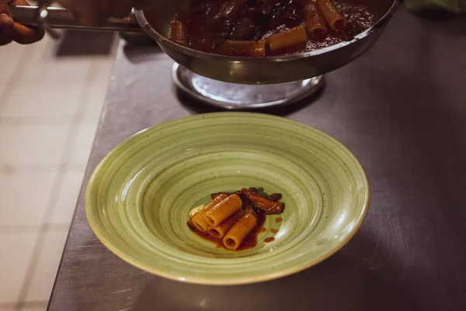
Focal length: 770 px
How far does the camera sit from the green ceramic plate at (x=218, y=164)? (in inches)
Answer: About 31.2 in
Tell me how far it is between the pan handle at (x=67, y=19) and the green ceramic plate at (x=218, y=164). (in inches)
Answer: About 8.4 in
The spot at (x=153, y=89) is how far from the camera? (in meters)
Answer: About 0.963 m
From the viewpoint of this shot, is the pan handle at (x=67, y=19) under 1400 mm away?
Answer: Yes
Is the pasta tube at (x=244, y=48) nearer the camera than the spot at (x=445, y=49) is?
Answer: Yes
